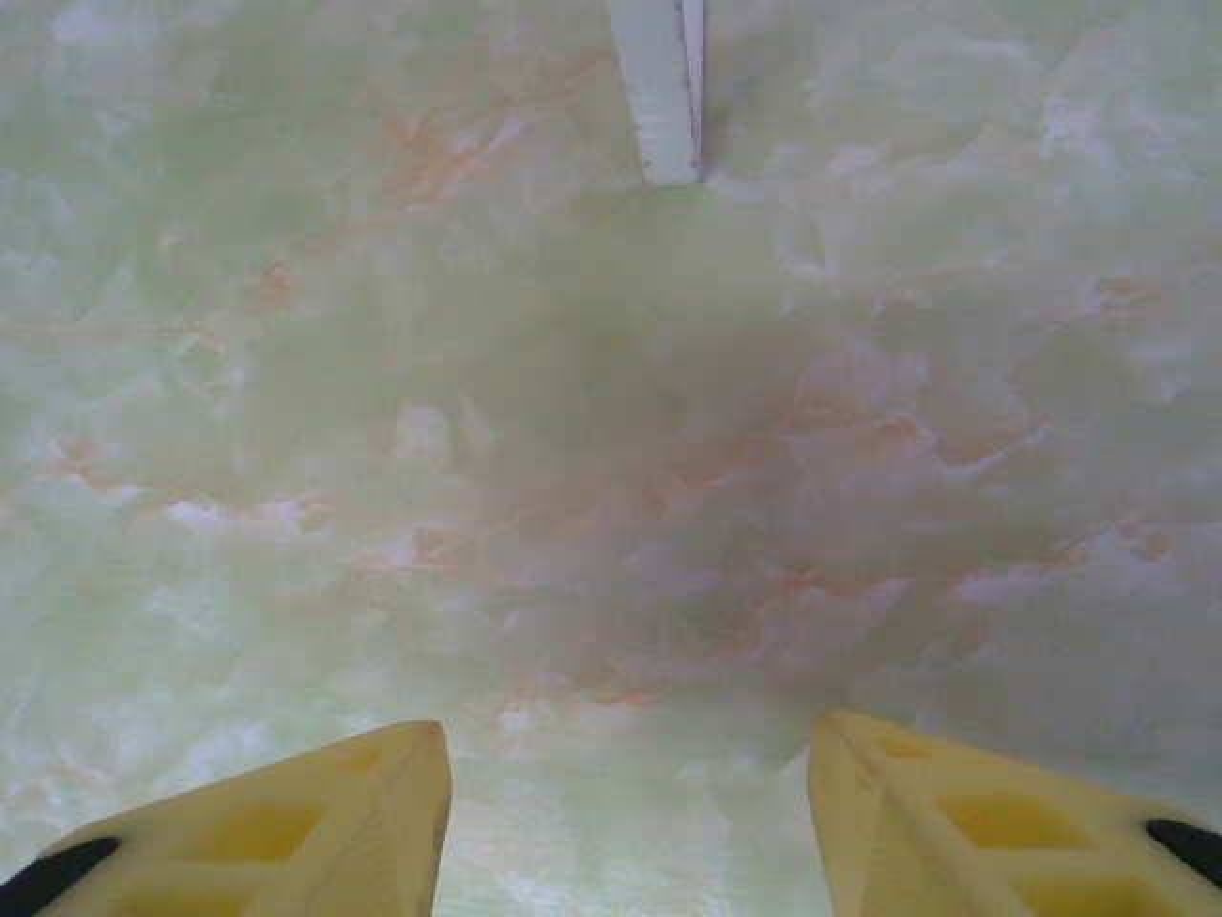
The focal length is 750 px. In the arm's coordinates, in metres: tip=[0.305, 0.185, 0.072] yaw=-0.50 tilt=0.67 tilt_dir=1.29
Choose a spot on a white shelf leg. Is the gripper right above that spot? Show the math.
White shelf leg: pixel (659, 86)
Where the gripper would land: (680, 701)
Offset right in the picture ≈ 0.004 m
Offset up in the picture ≈ 0.111 m
Picture right, in the arm's axes = (cos(yaw), sin(yaw)) = (cos(-0.50), sin(-0.50)) = (0.878, -0.479)
Picture up, in the arm's axes = (-sin(yaw), cos(yaw)) = (0.479, 0.878)
Move = offset right · picture right + offset up · picture up = 0.004 · (0.878, -0.479) + 0.111 · (0.479, 0.878) = (0.057, 0.096) m
Target = tip + move = (0.305, 0.185) + (0.057, 0.096) = (0.362, 0.281) m
Distance to move = √(0.057² + 0.096²) = 0.112 m
Lined up (within 0.02 m)? 0.112 ≥ 0.02, so no
